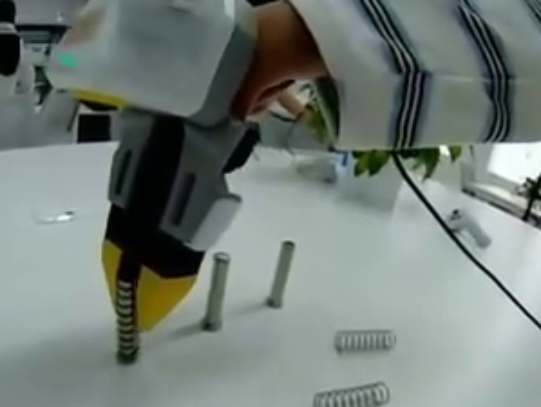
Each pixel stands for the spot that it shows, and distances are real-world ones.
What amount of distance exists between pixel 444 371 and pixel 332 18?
0.907 feet

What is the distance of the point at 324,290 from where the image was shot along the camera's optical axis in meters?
0.38

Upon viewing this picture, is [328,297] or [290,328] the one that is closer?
[290,328]

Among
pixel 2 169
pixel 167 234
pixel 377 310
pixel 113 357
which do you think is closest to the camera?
pixel 167 234

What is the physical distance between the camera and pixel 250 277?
37.5 centimetres

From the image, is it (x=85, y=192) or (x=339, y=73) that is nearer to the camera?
(x=339, y=73)

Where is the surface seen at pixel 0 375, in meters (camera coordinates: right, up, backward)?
(-0.170, -0.094, -0.177)

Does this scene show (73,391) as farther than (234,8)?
Yes

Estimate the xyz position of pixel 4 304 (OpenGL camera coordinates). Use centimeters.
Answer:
(-21.5, -6.7, -24.8)

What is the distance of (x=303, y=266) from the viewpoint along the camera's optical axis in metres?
0.43

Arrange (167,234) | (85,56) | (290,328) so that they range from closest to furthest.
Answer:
(85,56) → (167,234) → (290,328)

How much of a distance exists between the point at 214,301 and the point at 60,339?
0.12 m

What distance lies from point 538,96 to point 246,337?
25.3cm

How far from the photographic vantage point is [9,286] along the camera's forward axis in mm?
273

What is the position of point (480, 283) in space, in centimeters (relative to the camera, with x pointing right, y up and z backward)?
(32.9, -10.7, -52.7)

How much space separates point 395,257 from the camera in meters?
0.54

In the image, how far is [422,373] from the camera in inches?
10.57

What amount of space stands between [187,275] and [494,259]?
2.329ft

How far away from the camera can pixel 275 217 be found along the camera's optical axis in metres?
0.60

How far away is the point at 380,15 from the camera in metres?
0.17

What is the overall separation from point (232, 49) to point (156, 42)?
3.3 cm

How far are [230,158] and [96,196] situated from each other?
446 mm

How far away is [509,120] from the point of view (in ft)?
0.58
